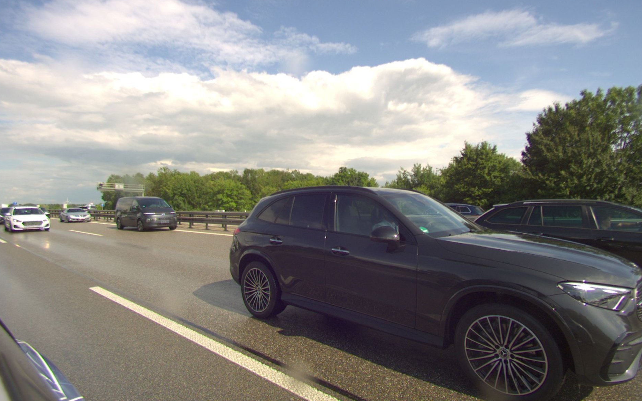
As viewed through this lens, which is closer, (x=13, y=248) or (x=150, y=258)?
(x=150, y=258)

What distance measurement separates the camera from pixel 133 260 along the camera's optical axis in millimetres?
9192

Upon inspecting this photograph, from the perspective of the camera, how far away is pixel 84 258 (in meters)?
9.51

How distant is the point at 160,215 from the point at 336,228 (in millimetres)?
17550

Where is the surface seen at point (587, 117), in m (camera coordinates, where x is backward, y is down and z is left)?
(-30.38, -7.16, -23.65)

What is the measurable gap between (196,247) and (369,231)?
8.75m

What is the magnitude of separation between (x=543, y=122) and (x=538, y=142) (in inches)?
139

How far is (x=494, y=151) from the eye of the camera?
3377 cm

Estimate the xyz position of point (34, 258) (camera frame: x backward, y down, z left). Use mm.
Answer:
(-9804, 1620, 8291)

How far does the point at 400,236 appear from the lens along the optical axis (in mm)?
4763

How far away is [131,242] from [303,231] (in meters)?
12.4

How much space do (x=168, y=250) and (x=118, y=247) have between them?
7.46ft

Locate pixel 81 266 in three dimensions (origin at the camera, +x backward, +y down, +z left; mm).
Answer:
(-8288, 1563, 5838)

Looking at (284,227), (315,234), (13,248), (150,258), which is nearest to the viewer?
(315,234)

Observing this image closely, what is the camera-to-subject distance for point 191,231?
65.3 feet

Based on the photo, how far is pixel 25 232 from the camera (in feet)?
65.4

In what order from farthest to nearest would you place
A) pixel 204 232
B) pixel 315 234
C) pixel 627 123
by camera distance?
pixel 627 123, pixel 204 232, pixel 315 234

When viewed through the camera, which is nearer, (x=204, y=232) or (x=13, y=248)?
(x=13, y=248)

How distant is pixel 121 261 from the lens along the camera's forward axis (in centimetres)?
897

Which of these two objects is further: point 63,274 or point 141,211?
point 141,211

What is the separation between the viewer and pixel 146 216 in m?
18.7

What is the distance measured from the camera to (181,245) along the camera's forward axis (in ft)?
40.7

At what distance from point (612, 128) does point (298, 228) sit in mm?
35136
